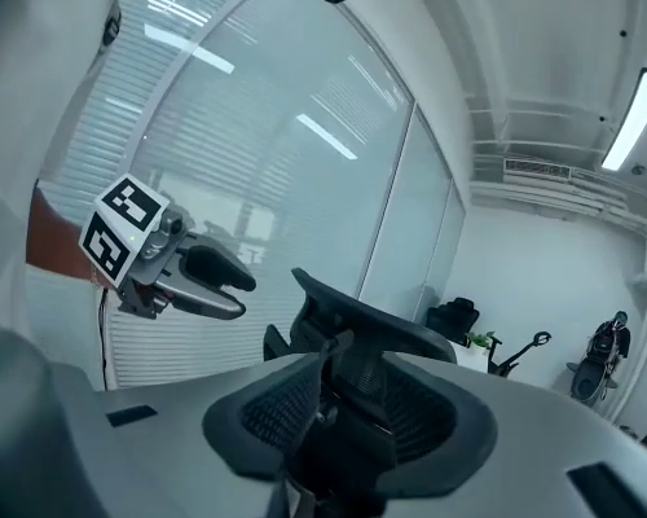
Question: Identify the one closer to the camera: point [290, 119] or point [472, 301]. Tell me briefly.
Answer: Point [290, 119].

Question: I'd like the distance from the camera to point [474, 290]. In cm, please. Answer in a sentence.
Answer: It's about 233.0 centimeters away.

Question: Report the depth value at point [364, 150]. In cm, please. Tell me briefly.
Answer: Close to 87.7 centimeters.

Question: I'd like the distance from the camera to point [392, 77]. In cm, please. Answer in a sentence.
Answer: The depth is 85.2 centimeters.

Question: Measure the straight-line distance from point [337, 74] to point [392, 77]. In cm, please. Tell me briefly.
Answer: About 48.8 centimeters apart.

